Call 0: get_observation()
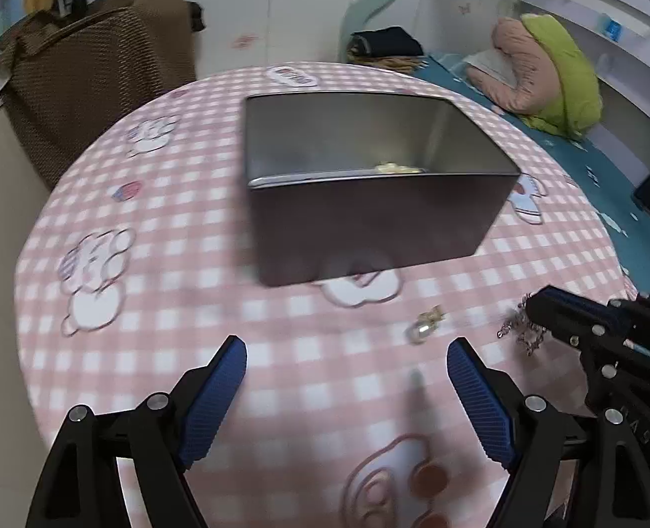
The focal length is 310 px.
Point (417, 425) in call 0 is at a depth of twelve centimetres.
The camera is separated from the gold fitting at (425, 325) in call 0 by fifteen centimetres.
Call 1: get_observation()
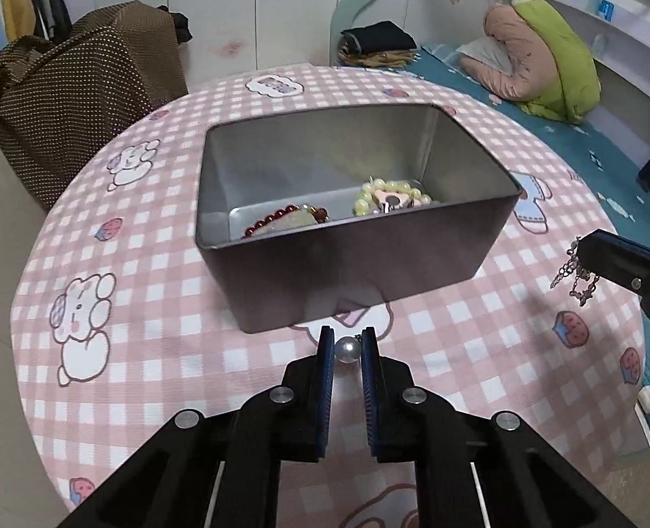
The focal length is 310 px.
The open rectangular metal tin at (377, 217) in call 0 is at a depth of fourteen centimetres.
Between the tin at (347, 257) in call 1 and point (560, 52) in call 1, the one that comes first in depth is the tin at (347, 257) in call 1.
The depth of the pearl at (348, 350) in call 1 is thirteen centimetres.
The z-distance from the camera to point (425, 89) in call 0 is thirty-seven centimetres.
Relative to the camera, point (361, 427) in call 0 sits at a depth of twelve centimetres.
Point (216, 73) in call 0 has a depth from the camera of one hundred twenty centimetres.
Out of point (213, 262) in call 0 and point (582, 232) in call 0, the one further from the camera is point (582, 232) in call 0.
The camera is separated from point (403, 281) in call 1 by fifteen centimetres.
